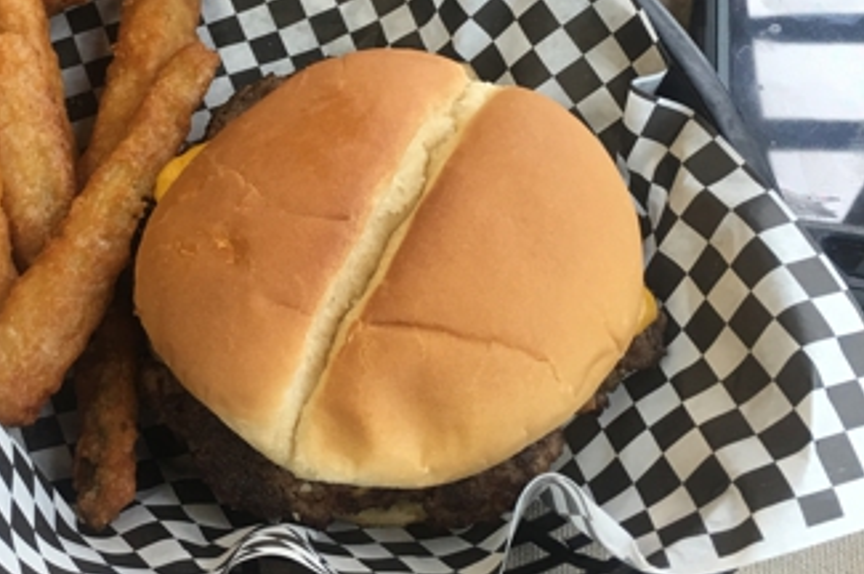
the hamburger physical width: 10.3 centimeters
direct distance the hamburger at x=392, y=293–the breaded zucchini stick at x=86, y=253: 6.8 centimeters
